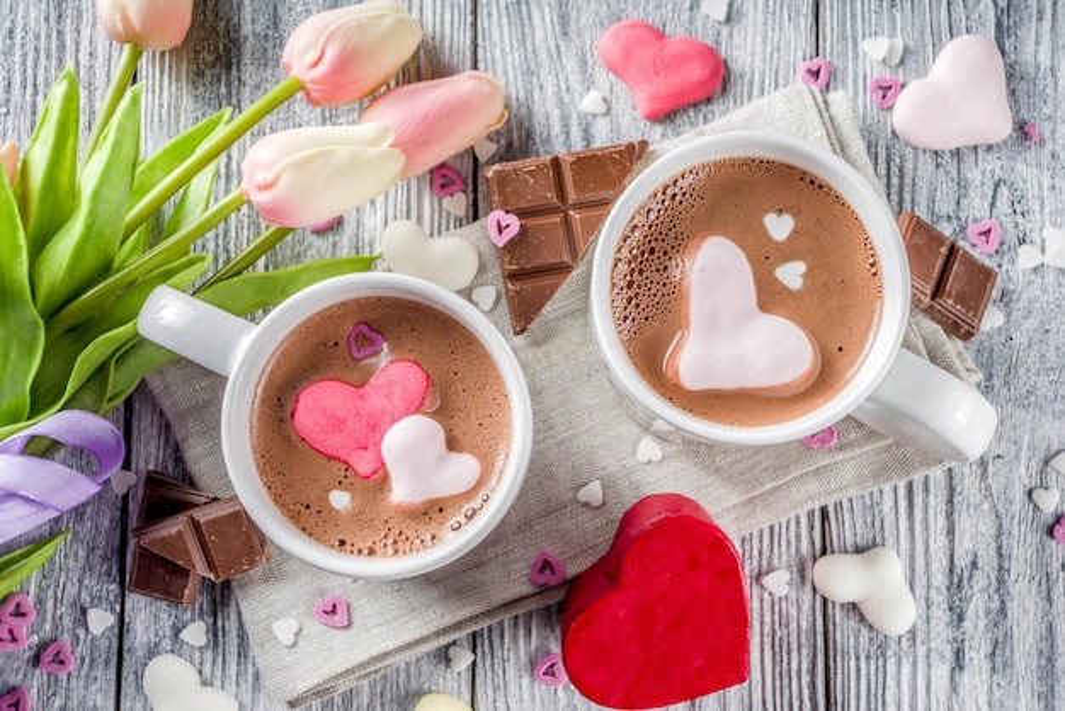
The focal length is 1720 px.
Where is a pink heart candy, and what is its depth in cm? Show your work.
Location: (359, 414)
Endpoints: (305, 441), (427, 380)
Apparent span = sqrt((427 - 305)^2 + (441 - 380)^2) = 136 px
Real span ≈ 3.7 cm
Depth = focal length * real span / apparent span = 1720 * 3.7 / 136 = 46.8 cm
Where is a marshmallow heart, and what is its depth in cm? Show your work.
Location: (734, 330)
Endpoints: (684, 261), (780, 393)
Apparent span = sqrt((780 - 684)^2 + (393 - 261)^2) = 163 px
Real span ≈ 4.4 cm
Depth = focal length * real span / apparent span = 1720 * 4.4 / 163 = 46.4 cm
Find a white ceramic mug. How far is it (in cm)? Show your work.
Location: (883, 369)
Endpoints: (625, 193), (985, 444)
Apparent span = sqrt((985 - 625)^2 + (444 - 193)^2) = 439 px
Real span ≈ 11.7 cm
Depth = focal length * real span / apparent span = 1720 * 11.7 / 439 = 45.8 cm
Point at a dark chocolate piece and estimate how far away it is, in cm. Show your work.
Location: (553, 218)
Endpoints: (511, 327), (592, 148)
Apparent span = sqrt((592 - 511)^2 + (327 - 148)^2) = 196 px
Real span ≈ 5.7 cm
Depth = focal length * real span / apparent span = 1720 * 5.7 / 196 = 50.0 cm
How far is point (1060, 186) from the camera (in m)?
0.528
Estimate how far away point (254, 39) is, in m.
0.525
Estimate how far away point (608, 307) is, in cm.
46.6
